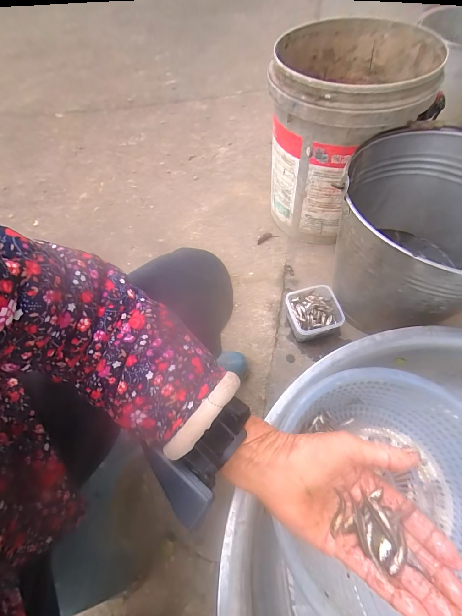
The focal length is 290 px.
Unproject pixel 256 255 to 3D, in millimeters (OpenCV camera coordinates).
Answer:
(70, -143, 786)

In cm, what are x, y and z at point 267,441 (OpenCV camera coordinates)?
(3.0, 10.9, 23.8)

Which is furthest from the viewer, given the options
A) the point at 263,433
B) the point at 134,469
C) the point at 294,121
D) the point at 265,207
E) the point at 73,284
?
the point at 265,207

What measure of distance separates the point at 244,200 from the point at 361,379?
0.68 m

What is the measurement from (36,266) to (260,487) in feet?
0.74

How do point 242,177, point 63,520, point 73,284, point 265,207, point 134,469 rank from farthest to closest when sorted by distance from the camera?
point 242,177
point 265,207
point 134,469
point 63,520
point 73,284

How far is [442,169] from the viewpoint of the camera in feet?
1.83

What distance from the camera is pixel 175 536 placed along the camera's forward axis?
1.758 feet

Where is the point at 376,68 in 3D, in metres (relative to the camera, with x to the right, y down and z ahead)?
(0.336, -0.551, 0.671)

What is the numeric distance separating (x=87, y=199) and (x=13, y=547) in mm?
1065

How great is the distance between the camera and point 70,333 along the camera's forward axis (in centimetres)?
21.8

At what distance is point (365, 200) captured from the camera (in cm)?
60.6

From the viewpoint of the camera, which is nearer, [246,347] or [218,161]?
[246,347]

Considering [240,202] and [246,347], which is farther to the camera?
[240,202]

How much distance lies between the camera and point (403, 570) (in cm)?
20.3

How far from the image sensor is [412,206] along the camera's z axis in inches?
24.25

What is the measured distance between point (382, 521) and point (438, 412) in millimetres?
282

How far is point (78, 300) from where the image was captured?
0.713ft

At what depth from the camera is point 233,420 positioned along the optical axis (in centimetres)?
23.2

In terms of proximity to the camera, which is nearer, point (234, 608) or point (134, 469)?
point (234, 608)

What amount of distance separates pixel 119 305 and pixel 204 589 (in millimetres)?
537

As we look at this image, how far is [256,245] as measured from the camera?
0.80m

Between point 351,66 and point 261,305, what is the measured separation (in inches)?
23.00
